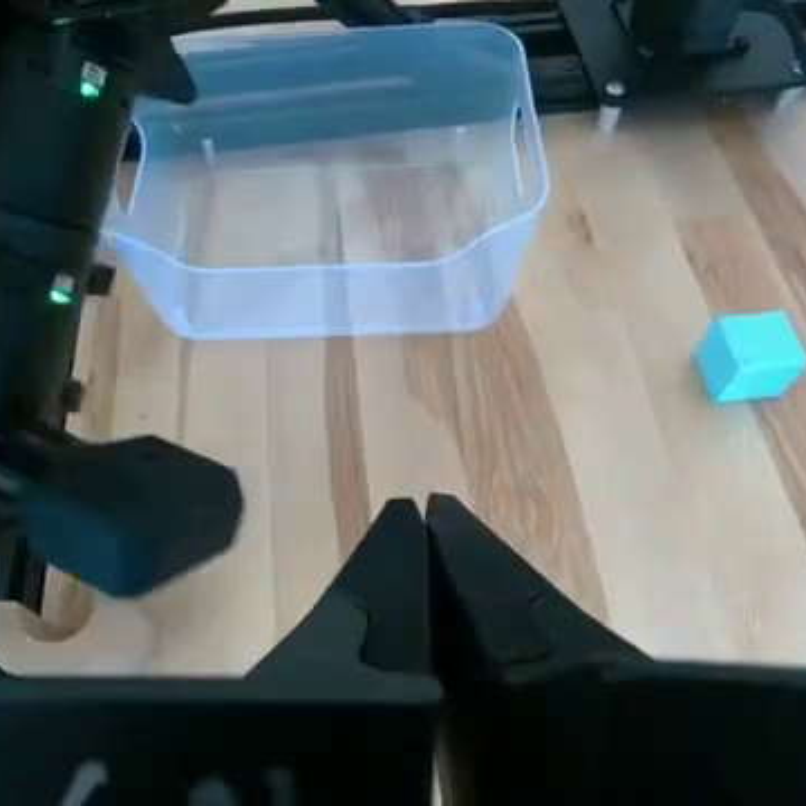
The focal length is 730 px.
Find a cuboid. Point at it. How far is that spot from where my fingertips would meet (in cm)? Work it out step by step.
Where the fingertips would meet: at (410, 531), depth ≈ 10.9 cm
Cuboid: at (751, 357), depth ≈ 31.0 cm
Ahead = object depth − fingertip depth = 31.0 − 10.9 = 20.1 cm
Right of the fingertips ≈ 16.6 cm
Down from the fingertips ≈ -4.0 cm
Total distance = √(ahead² + right² + down²) = √(20.1² + 16.6² + (-4.0)²) = 26.4 cm
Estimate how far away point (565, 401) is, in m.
0.338
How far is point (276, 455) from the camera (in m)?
0.335
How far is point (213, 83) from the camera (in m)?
0.397
